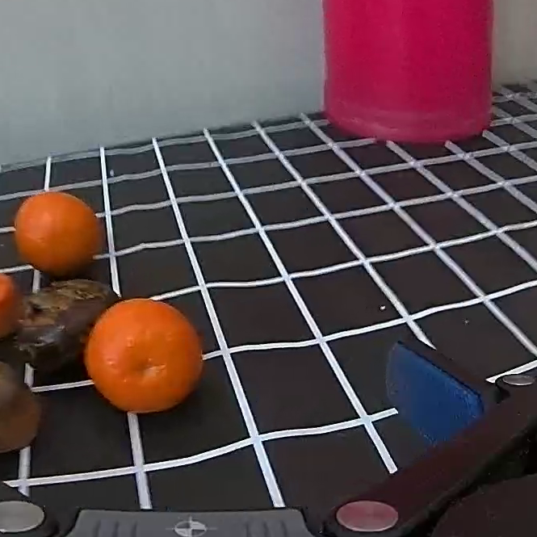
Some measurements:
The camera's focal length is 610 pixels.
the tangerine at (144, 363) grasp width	4 cm
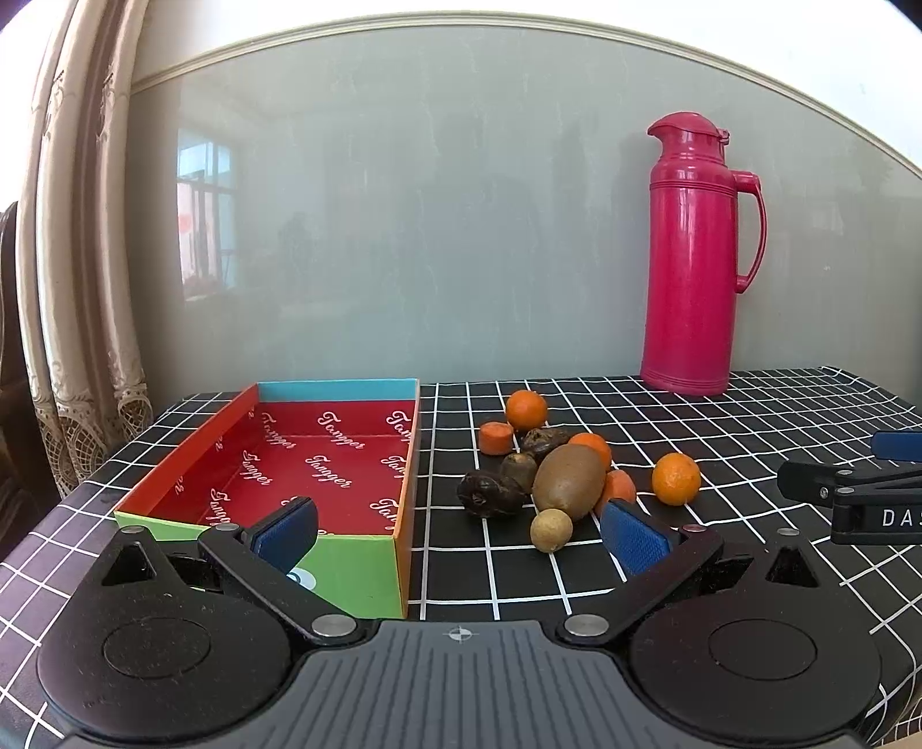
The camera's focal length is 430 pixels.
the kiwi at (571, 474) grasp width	5 cm
